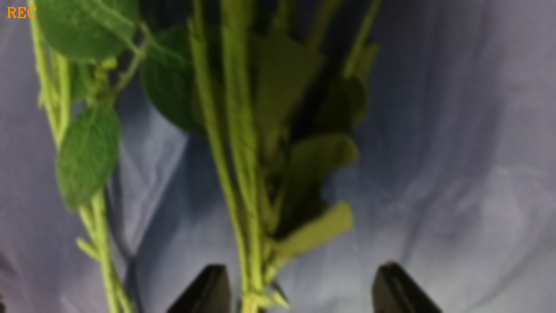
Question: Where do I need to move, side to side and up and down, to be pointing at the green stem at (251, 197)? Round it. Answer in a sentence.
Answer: Pointing the fingers straight at the green stem at (251, 197) calls for a shift of 2 centimeters to the left and 2 centimeters up.

